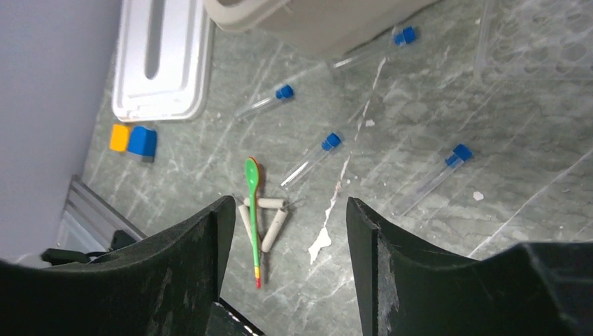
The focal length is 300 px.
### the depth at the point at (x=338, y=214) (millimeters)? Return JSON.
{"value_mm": 303}

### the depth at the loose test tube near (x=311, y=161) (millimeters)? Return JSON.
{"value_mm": 322}

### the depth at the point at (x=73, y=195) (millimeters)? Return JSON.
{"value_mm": 579}

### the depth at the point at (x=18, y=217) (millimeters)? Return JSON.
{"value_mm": 535}

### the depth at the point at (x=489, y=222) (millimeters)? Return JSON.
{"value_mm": 237}

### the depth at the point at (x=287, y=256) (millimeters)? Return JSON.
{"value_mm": 329}

